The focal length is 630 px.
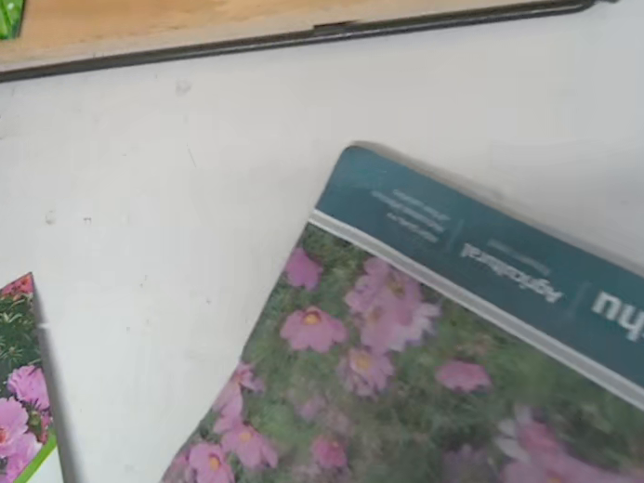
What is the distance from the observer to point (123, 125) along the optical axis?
0.643 feet

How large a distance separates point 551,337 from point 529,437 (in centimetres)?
2.1

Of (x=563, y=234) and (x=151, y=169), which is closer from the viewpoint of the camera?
(x=563, y=234)

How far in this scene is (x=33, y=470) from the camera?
6.74 inches

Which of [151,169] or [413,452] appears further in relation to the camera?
[151,169]

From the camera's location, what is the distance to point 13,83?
0.211 meters

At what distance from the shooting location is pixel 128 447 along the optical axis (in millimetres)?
170

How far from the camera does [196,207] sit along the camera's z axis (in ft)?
0.605

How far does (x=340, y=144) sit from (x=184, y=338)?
2.66 inches

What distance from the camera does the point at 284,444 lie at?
0.162 m

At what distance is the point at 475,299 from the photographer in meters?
0.163

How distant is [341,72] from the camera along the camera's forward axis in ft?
0.610

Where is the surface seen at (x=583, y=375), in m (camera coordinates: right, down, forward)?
(0.054, 0.026, 0.156)

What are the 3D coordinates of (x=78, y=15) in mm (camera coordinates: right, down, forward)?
(-83, -72, 195)

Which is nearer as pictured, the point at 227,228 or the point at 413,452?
the point at 413,452

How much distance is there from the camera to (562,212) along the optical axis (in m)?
0.166

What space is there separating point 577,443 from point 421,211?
0.057 meters

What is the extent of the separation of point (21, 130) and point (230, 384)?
0.372 feet

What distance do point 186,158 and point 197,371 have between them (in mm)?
60

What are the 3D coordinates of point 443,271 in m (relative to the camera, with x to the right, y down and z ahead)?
(0.028, 0.006, 0.166)
